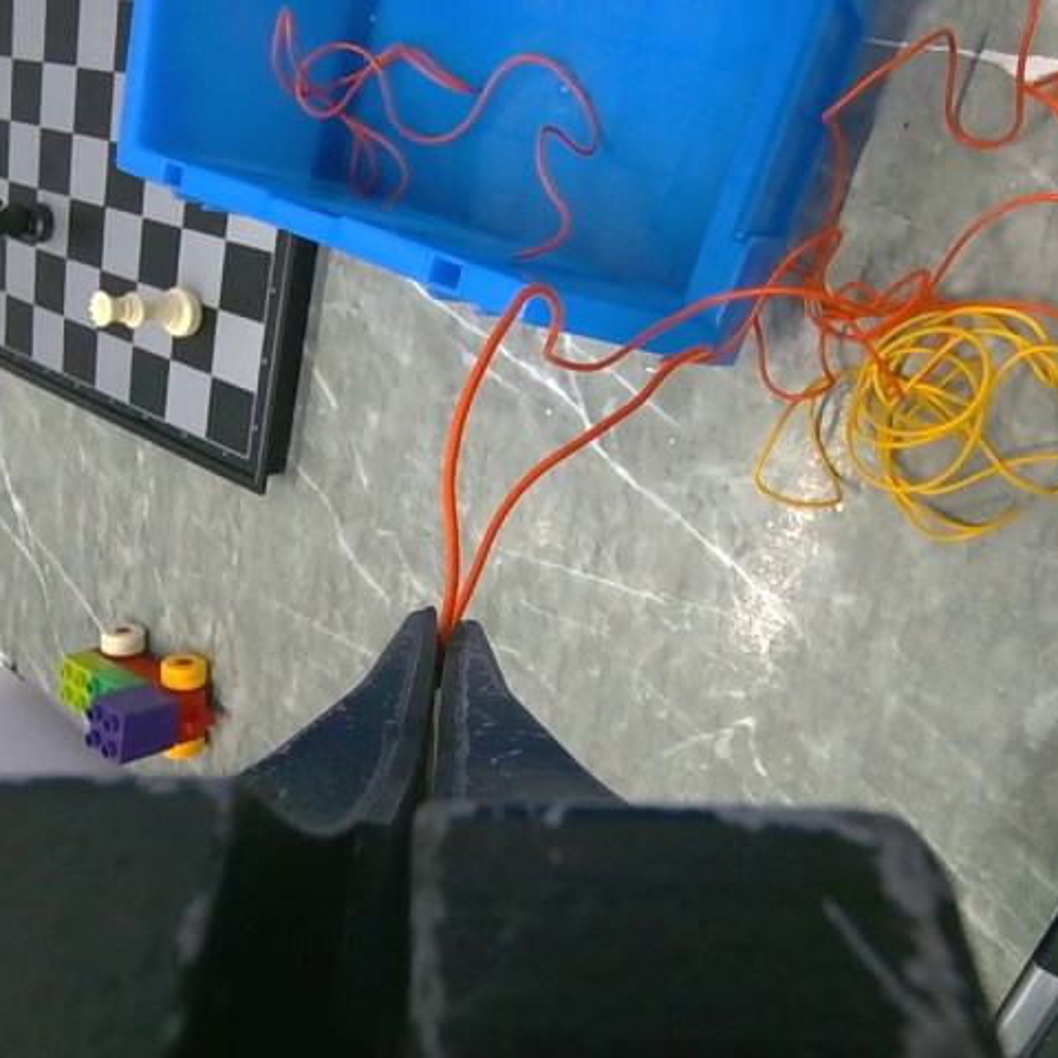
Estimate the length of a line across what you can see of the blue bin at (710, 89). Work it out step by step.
Real span: about 24.8 cm
Opposite edges: (133, 171), (812, 171)
Apparent span = 812 - 133 = 679 px
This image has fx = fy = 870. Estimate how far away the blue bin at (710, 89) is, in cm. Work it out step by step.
Depth = focal length * real span / apparent span = 870 * 24.8 / 679 = 31.8 cm
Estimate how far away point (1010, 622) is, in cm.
28.7
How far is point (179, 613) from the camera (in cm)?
55.0
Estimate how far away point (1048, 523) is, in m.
0.277
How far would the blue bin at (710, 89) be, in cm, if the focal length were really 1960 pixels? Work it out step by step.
Depth = focal length * real span / apparent span = 1960 * 24.8 / 679 = 71.6 cm
